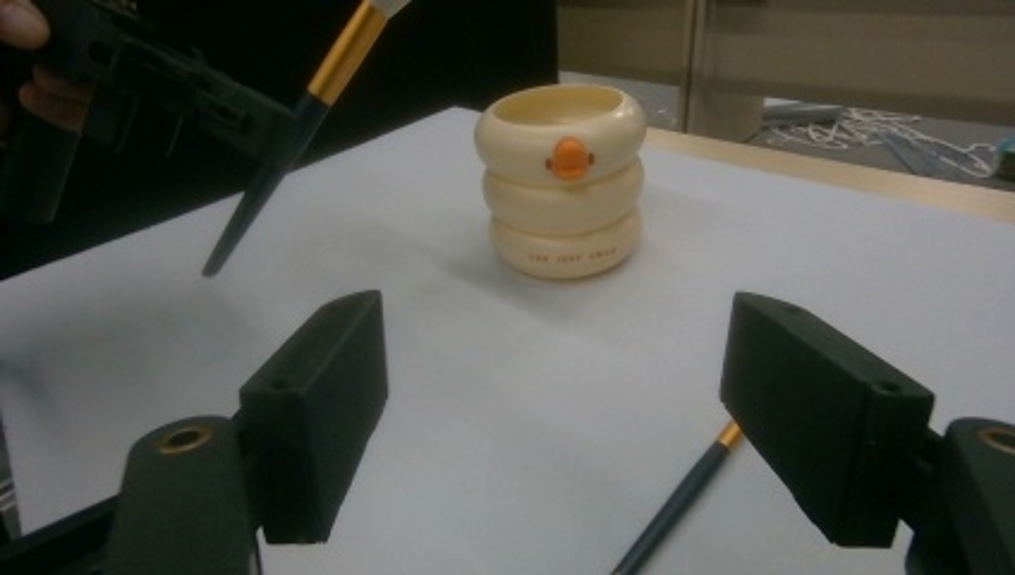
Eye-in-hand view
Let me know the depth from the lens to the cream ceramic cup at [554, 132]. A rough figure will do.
28 centimetres
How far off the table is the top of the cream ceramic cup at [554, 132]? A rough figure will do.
10 centimetres
